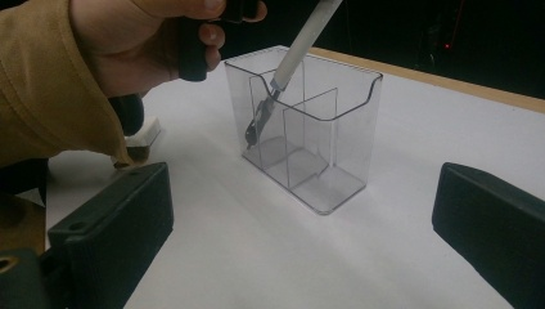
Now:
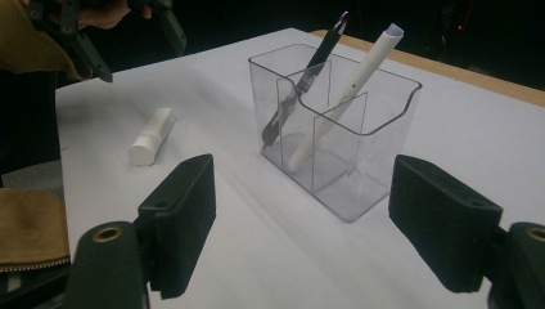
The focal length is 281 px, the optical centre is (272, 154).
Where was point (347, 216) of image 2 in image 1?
[323, 209]
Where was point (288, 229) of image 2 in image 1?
[264, 223]
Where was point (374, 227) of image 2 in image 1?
[349, 218]
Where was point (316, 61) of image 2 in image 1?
[289, 59]
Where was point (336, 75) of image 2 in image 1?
[309, 74]
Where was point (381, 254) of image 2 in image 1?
[354, 243]
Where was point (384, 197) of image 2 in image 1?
[361, 190]
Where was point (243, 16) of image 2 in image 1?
[236, 37]
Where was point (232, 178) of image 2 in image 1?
[212, 178]
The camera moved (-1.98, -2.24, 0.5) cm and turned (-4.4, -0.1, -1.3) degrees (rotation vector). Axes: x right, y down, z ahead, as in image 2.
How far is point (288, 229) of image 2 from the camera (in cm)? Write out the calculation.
In image 1: (264, 223)
Lens distortion: small
Corrected for the turn = (264, 223) rotated by (4.4, 0.1, 1.3) degrees = (263, 200)
Parallax in y = 200 − 229 = -29 px
Pixels from centre = 200 − 154 = 46 px
Depth = (focal length × move down − pixels from centre × move ahead) / parallax = (281 × (-2.24) − 46 × 0.5) / (-29) = (-629.44 − 23) / (-29) = -652.44 / (-29) = 22.5 cm
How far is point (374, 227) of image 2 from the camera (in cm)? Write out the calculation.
In image 1: (349, 218)
Lens distortion: small
Corrected for the turn = (349, 218) rotated by (4.4, 0.1, 1.3) degrees = (347, 197)
Parallax in y = 197 − 227 = -30 px
Pixels from centre = 197 − 154 = 43 px
Depth = (focal length × move down − pixels from centre × move ahead) / parallax = (281 × (-2.24) − 43 × 0.5) / (-30) = (-629.44 − 21.5) / (-30) = -650.94 / (-30) = 21.7 cm
